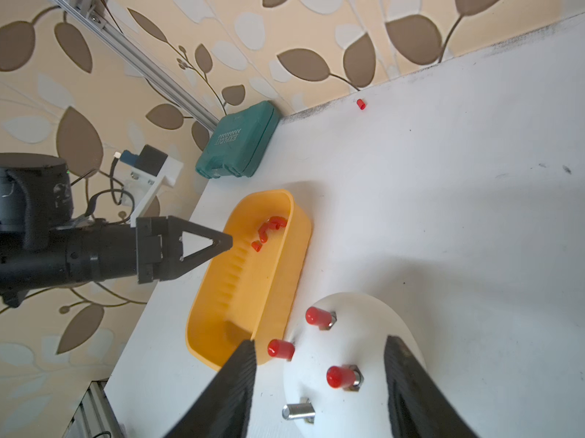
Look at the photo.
In the left-right direction, the red cap near (279, 349) is displaced from the claw by 29 mm to the left.
Looking down the gripper's axis, the fingertips are behind the shallow yellow plastic tray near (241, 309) by 246 mm.
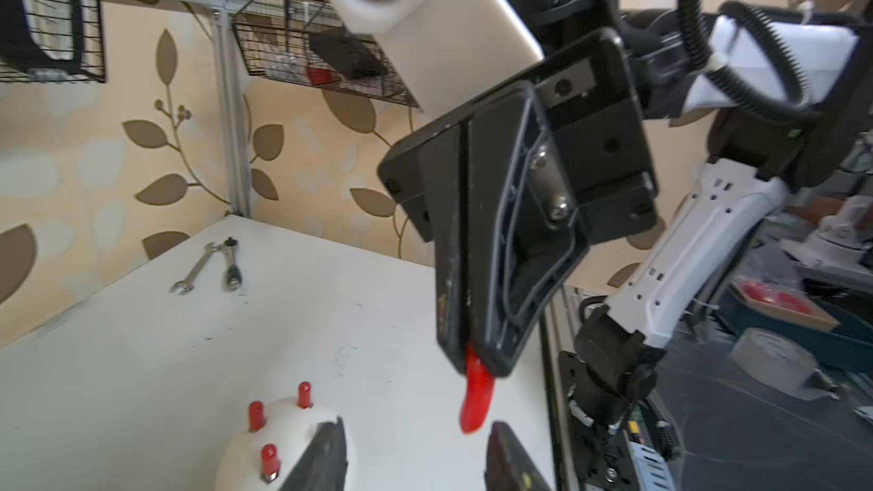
In the left-right direction, the red cap near (257, 419) is displaced from the claw by 129 mm to the left.
Looking down the gripper's axis, the fingertips are behind the red cap near (257, 419) by 132 mm.
